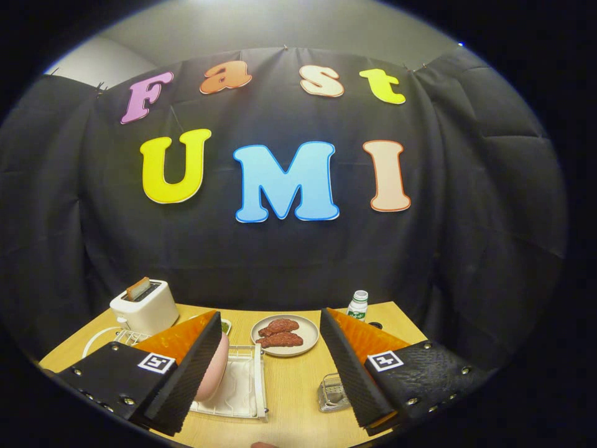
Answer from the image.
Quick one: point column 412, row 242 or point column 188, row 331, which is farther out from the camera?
point column 412, row 242
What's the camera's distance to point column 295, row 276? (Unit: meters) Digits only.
0.700
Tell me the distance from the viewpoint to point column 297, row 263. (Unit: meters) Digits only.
0.695
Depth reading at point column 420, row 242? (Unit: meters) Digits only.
0.721
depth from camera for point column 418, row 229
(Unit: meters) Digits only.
0.711
